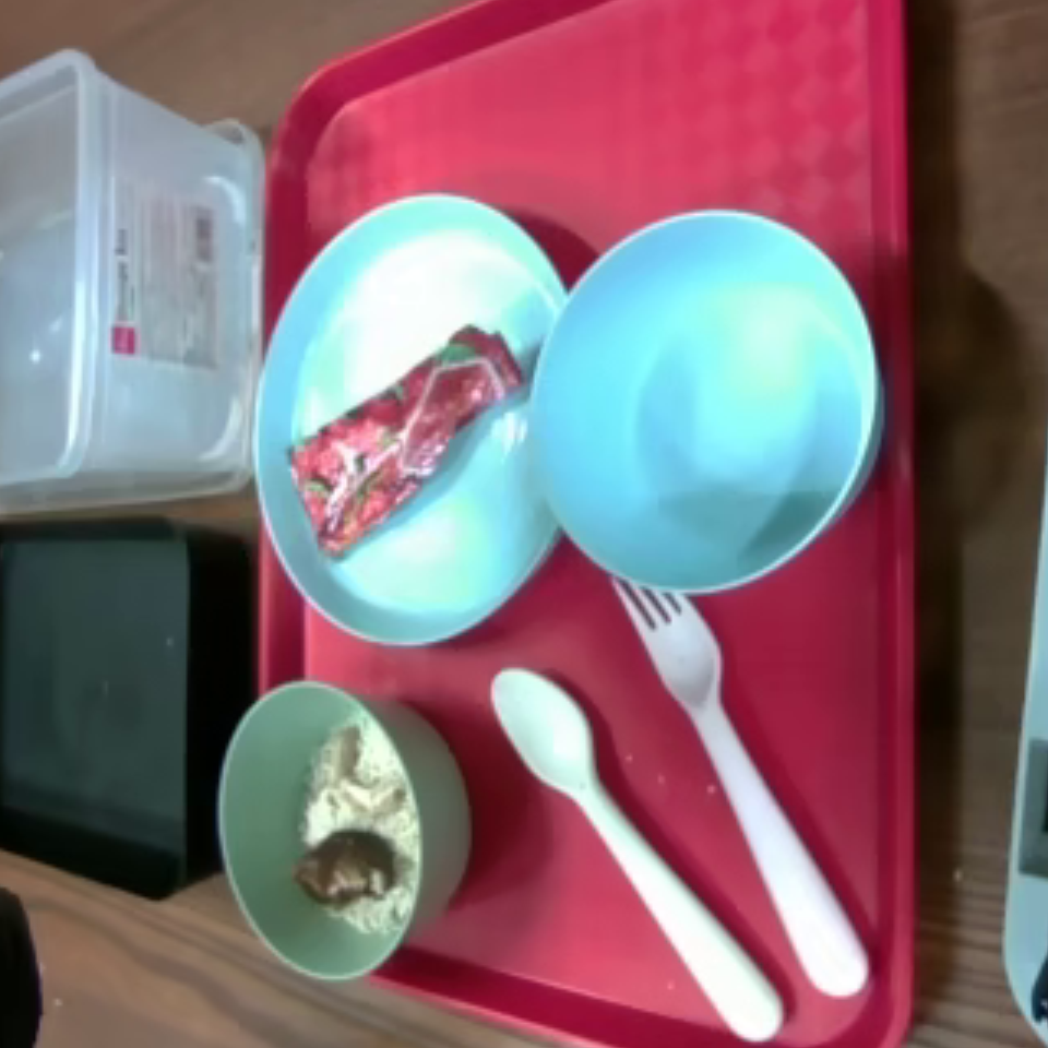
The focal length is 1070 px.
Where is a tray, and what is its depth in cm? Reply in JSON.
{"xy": [614, 99], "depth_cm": 40.6}
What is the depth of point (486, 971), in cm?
42.7
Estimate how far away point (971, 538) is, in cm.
32.7
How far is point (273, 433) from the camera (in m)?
0.49
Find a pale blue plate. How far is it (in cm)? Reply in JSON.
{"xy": [433, 266], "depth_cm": 44.9}
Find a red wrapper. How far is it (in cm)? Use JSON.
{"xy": [368, 460], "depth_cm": 46.0}
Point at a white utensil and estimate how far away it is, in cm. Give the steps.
Position in the image: (542, 718)
Edges: (508, 671), (765, 1039)
Size in the image = √((765 − 508)² + (1039 − 671)²) = 449 px
Physical size ≈ 15.7 cm
Distance from the camera = focal length × physical size / size in the image = 1070 × 15.7 / 449 = 37.4 cm
